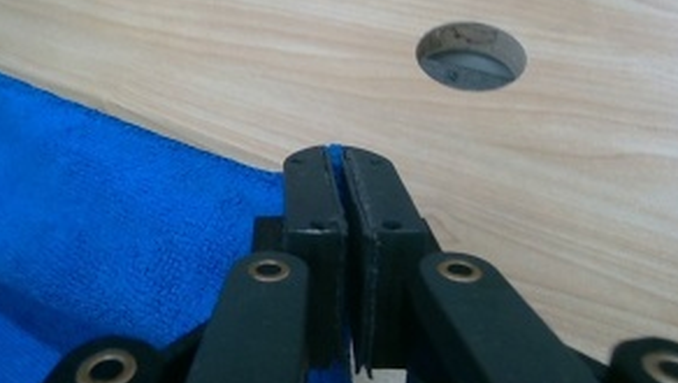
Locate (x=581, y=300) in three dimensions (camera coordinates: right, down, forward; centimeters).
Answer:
(7.8, 3.5, 17.3)

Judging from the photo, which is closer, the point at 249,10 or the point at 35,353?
the point at 35,353

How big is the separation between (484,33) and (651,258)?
0.129 meters

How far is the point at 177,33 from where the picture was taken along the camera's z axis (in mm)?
258

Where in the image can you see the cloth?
(8,217)

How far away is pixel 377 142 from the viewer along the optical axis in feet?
0.699

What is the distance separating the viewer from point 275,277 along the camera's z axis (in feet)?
0.234

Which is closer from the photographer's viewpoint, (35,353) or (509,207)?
(35,353)

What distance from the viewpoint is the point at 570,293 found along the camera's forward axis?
0.175 meters

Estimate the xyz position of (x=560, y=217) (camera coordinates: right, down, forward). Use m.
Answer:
(0.080, 0.009, 0.192)

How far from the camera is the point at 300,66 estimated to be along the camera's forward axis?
0.791 feet

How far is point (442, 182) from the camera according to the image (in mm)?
201

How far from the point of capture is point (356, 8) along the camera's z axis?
266 millimetres

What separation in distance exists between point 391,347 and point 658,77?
0.213m

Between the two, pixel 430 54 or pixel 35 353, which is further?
pixel 430 54

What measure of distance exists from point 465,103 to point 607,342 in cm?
10.6

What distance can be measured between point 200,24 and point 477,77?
0.480 ft

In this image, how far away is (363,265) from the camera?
8.1 centimetres
